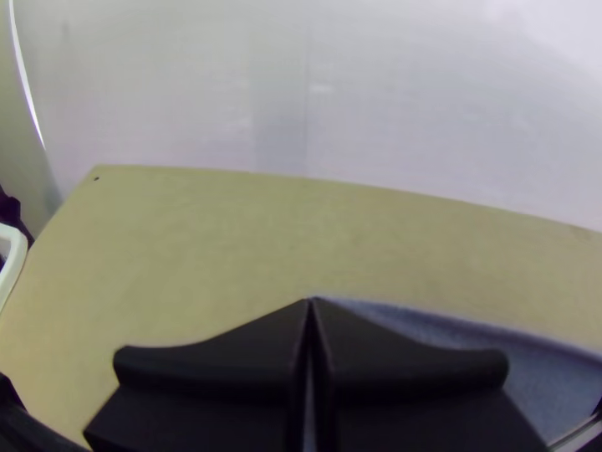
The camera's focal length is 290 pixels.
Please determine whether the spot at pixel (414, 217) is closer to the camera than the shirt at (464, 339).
No
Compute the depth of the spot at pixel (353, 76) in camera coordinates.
30cm
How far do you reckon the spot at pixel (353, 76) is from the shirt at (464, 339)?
29cm
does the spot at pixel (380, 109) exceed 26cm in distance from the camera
Yes
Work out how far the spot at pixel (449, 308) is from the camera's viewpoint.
17cm
